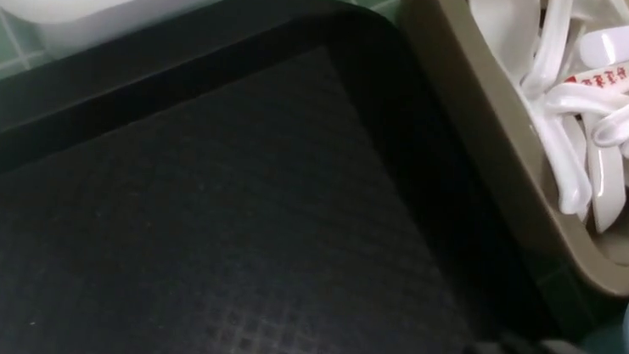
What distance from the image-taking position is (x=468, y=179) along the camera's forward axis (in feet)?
1.500

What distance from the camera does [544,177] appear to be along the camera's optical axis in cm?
37.8

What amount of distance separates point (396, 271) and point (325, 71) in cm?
12.3

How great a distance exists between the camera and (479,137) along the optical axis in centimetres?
43.3

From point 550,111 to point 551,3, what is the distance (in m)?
0.071

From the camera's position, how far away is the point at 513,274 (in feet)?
1.498

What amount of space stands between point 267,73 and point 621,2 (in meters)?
0.193

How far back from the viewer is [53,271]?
1.246 ft

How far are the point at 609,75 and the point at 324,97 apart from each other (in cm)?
15.0

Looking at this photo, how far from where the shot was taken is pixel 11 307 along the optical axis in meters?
0.369

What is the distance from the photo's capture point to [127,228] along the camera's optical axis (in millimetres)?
397

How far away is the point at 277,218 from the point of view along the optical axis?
1.394ft

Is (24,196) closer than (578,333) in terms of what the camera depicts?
Yes

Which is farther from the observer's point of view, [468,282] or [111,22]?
[468,282]

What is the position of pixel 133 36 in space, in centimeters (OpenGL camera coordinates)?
(-9.4, 7.4, -39.7)

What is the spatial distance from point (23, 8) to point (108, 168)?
0.138 metres

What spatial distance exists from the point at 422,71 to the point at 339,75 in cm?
4.8

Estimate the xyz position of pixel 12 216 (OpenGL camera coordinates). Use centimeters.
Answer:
(-15.4, -2.0, -38.1)

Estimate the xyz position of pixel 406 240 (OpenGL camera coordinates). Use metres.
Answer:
(0.052, -0.036, -0.445)

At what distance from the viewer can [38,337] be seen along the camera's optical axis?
0.369 m

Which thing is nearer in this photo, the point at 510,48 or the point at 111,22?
the point at 111,22
